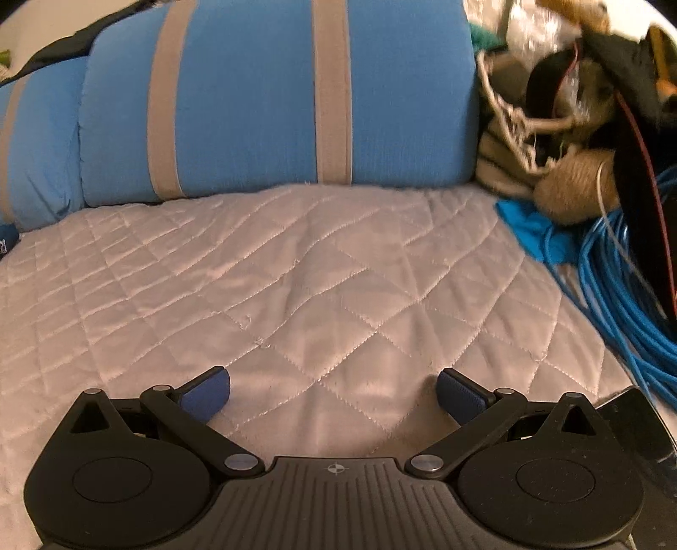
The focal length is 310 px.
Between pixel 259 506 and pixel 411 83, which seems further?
pixel 411 83

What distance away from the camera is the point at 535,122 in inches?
10.56

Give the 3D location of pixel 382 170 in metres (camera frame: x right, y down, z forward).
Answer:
(0.054, -0.148, 0.356)

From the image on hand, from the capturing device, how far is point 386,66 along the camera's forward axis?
0.978 feet

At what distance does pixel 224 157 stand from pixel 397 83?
0.225m

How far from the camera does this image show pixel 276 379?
14.6cm

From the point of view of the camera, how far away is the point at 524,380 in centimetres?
14.3

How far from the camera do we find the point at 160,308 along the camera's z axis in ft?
0.667

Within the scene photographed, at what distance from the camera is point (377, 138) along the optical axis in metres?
0.336

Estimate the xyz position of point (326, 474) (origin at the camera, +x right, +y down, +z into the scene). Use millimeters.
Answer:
(-2, 35, 54)

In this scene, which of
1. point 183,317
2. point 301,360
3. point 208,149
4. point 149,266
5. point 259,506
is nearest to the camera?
point 259,506

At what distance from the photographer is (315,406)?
0.439ft

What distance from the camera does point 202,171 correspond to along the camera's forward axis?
1.147 feet

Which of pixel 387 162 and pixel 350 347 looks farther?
pixel 387 162

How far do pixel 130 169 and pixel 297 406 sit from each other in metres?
0.404

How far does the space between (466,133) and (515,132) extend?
6.9 centimetres

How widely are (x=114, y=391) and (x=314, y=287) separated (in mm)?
141

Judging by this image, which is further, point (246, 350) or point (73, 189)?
point (73, 189)

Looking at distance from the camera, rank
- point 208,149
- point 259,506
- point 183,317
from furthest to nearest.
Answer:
1. point 208,149
2. point 183,317
3. point 259,506

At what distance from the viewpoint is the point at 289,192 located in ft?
1.018

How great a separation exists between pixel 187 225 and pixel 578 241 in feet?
1.346

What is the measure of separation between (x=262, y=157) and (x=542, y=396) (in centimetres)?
35.9

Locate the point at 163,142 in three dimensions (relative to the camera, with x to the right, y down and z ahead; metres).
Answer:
(-0.223, -0.195, 0.328)
